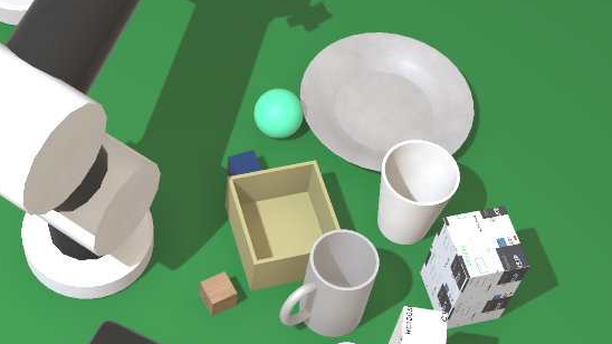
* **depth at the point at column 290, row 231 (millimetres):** 1197
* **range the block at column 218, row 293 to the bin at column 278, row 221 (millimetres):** 126
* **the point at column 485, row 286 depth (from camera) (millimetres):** 1085
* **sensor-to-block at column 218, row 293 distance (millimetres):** 1117
